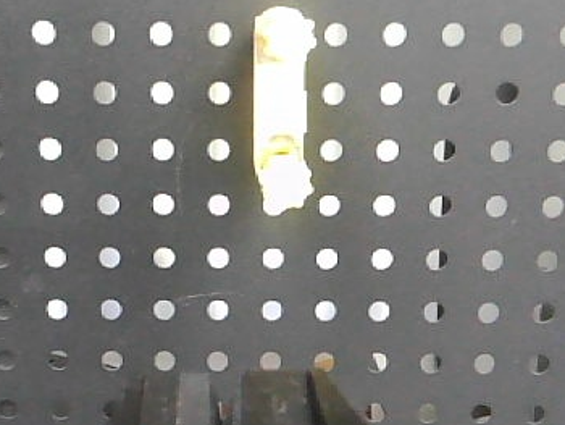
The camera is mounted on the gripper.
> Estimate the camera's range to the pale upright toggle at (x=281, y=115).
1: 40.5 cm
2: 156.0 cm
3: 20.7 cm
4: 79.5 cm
3
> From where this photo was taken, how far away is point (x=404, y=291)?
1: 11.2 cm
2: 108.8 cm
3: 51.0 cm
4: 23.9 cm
4
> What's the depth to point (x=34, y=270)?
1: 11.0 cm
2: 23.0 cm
2
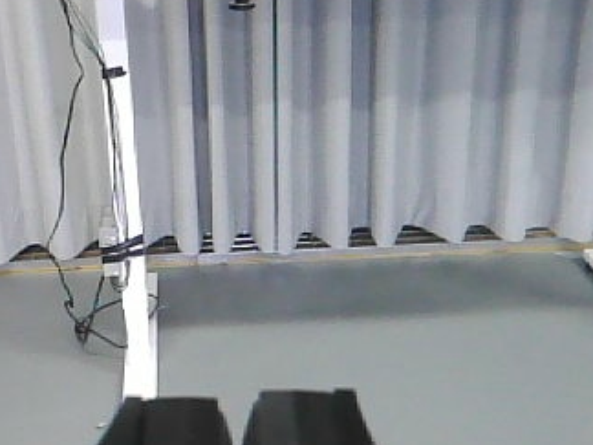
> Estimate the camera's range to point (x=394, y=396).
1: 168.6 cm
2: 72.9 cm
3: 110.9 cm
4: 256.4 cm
1
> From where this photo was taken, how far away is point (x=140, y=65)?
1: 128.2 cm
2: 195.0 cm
2
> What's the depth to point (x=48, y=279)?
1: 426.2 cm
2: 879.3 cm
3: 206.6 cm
3
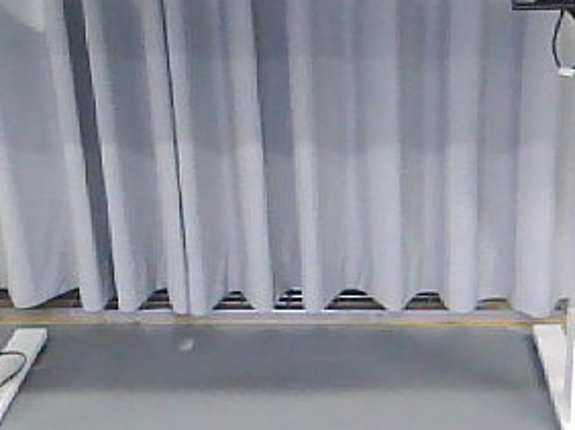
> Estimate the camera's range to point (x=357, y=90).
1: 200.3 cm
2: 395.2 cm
1
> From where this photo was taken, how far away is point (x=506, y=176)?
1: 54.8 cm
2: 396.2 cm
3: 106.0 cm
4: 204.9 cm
4
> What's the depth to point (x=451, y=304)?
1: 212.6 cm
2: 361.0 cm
1
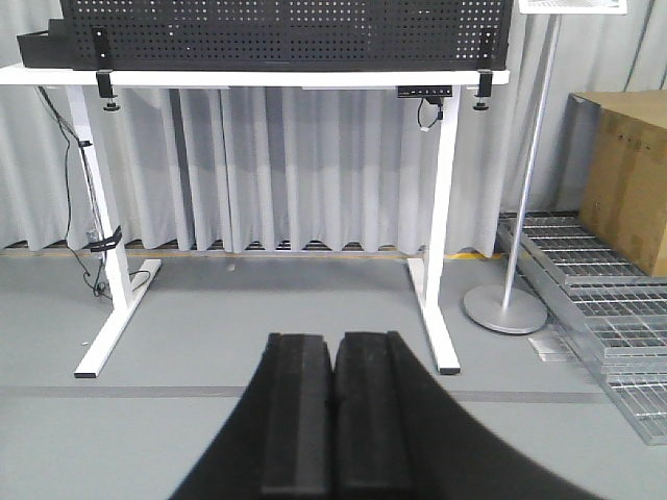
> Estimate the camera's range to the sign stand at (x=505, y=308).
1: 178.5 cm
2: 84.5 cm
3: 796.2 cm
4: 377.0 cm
1
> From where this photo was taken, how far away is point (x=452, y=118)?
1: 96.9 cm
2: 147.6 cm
2
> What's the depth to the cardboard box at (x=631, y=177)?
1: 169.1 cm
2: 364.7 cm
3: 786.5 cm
1
